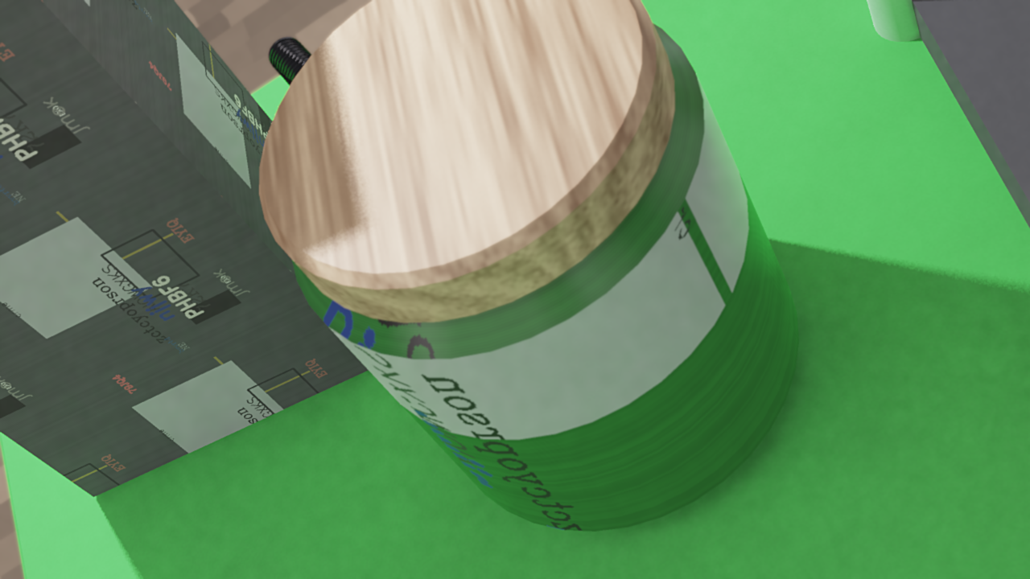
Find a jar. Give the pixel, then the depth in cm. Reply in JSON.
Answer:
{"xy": [537, 249], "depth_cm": 23.1}

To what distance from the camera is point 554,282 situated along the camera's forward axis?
9.44 inches

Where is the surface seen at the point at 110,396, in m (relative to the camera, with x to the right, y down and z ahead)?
(-0.102, 0.027, 0.346)

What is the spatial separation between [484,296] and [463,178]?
2.1 cm

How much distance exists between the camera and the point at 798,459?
299 millimetres

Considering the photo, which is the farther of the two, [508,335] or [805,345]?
[805,345]

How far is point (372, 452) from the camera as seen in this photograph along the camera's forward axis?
0.347m

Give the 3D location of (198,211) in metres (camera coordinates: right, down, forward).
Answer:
(-0.071, -0.018, 0.306)

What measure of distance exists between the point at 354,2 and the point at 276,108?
1281mm

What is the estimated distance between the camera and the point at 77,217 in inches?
11.80

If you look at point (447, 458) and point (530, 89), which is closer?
point (530, 89)

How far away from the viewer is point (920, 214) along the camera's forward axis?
0.322 m

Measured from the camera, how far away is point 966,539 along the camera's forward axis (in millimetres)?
275

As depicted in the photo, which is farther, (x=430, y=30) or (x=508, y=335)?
(x=430, y=30)

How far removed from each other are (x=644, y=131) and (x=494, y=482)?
0.310 feet

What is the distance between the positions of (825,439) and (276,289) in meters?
0.133

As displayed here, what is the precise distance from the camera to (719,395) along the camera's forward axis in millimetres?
278

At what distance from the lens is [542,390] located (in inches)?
10.01
